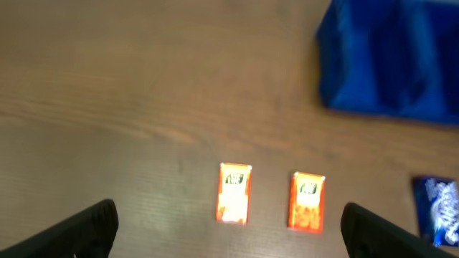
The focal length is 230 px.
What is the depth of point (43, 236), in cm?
6.8
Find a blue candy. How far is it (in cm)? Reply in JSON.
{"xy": [435, 189], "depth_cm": 26.5}
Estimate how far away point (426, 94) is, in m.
0.261
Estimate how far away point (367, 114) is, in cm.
32.0
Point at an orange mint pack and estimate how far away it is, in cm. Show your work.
Pixel: (308, 183)
Edges: (305, 231), (309, 173)
Size in the image = √((309 − 305)² + (231 − 173)²) = 58 px
Real size ≈ 6.4 cm
Depth = focal length × real size / size in the image = 230 × 6.4 / 58 = 25.4 cm
